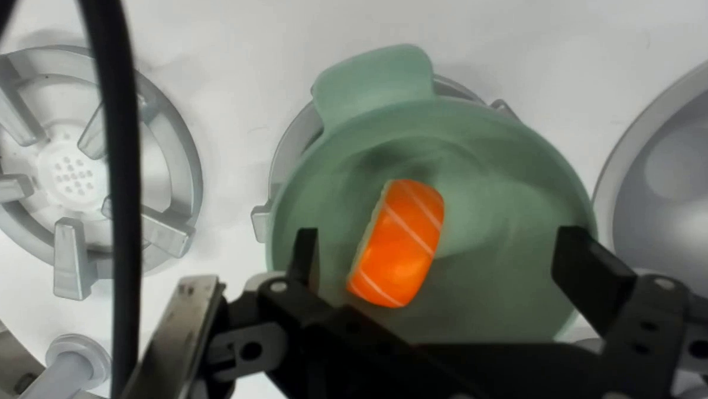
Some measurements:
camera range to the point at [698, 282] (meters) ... 0.24
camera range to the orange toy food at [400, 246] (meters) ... 0.16
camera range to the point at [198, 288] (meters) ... 0.11
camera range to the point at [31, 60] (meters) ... 0.21
